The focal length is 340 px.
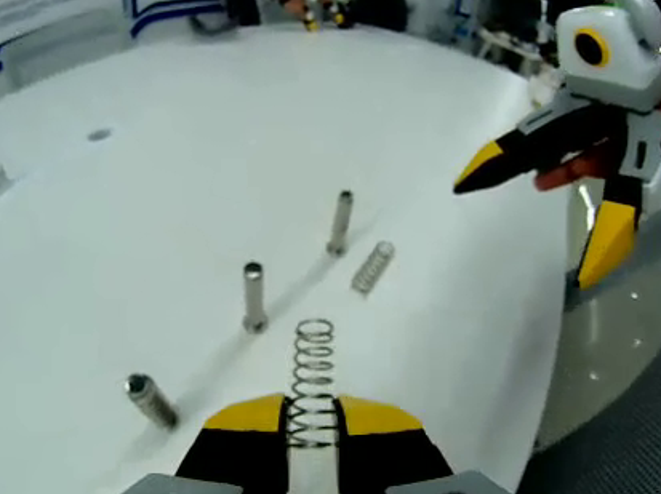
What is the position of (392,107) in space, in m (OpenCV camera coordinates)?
(0.116, -0.249, 0.570)

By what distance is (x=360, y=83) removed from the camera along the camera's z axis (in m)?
0.654

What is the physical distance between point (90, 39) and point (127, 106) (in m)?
0.572

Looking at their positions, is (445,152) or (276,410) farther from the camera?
(445,152)

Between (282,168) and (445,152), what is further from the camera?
(445,152)

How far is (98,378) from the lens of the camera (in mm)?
173

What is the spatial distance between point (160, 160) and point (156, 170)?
21mm

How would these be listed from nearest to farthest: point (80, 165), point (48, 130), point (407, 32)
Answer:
point (80, 165) < point (48, 130) < point (407, 32)

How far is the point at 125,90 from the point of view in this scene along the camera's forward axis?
0.517 meters

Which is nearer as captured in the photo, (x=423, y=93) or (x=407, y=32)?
(x=423, y=93)

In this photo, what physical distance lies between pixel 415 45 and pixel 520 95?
1.744 feet

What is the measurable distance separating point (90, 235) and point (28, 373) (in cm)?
14.4

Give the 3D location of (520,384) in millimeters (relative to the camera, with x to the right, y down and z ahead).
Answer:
(148, 106, 217)

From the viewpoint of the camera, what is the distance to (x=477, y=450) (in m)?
0.180

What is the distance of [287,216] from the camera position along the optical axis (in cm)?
31.4

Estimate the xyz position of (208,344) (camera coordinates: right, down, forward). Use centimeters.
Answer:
(-8.0, 6.6, 21.0)

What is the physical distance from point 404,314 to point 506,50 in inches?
226.38

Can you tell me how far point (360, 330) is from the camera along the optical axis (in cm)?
23.8

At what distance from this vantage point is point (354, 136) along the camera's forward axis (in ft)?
1.497

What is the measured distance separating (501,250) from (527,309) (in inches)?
2.99

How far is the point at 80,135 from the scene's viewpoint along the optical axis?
384mm

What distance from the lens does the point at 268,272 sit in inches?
10.36

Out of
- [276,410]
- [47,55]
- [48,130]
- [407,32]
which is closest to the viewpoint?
[276,410]
